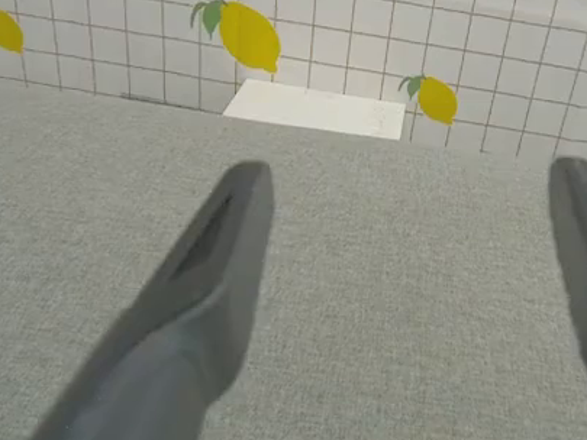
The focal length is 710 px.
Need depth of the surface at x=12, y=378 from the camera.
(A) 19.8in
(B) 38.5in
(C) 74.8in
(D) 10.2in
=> D
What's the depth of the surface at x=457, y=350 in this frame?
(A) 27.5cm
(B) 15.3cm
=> A
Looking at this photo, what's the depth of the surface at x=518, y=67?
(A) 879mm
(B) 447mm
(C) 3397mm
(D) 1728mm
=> A
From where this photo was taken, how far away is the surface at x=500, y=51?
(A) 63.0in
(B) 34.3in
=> B
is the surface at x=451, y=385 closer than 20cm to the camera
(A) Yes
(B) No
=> B
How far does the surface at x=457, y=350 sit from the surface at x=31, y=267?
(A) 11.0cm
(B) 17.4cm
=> B
